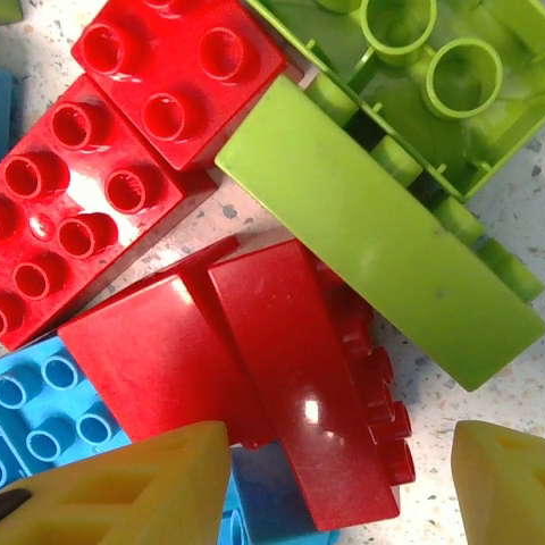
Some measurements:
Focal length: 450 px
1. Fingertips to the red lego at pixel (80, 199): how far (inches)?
~3.0 in
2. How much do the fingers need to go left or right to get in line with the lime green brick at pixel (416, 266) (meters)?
right by 0.013 m
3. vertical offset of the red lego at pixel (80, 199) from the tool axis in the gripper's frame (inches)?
up by 1.8 in
